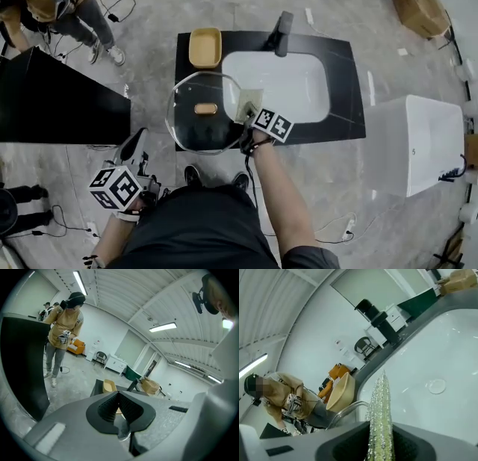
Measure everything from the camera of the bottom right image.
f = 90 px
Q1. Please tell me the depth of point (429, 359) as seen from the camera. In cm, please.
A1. 25.4 cm.

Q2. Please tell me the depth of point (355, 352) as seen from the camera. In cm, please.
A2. 309.1 cm.

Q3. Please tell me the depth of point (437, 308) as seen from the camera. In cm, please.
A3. 25.4 cm.

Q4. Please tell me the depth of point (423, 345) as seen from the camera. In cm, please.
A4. 25.5 cm.

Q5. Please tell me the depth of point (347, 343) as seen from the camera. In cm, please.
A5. 304.7 cm.

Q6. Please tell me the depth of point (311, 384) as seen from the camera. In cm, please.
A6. 370.2 cm.

